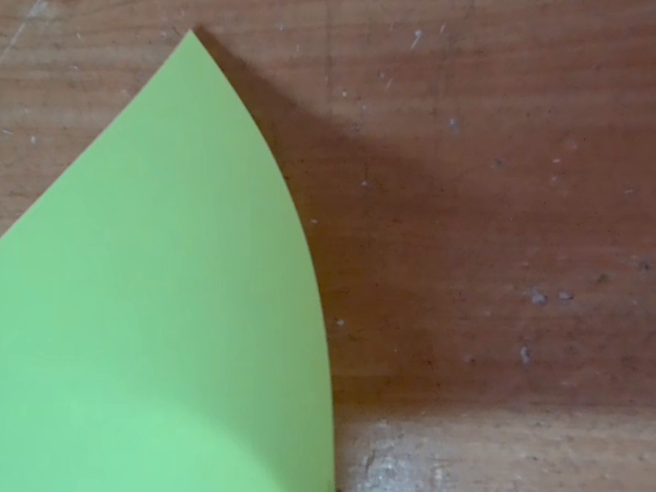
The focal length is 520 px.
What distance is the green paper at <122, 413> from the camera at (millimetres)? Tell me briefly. Depth: 145 millimetres.
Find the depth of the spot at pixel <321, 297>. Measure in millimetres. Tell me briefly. Somewhere near 138 millimetres.
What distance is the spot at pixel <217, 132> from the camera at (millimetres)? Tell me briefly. Close to 138 millimetres.
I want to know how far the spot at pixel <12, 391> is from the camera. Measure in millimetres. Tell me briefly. Depth: 148 millimetres.
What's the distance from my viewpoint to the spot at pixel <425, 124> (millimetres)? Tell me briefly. Around 133 millimetres.
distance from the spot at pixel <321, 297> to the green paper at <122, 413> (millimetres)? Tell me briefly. Roughly 63 millimetres in a straight line.
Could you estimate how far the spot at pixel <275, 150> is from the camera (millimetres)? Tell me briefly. I'd estimate 137 millimetres.
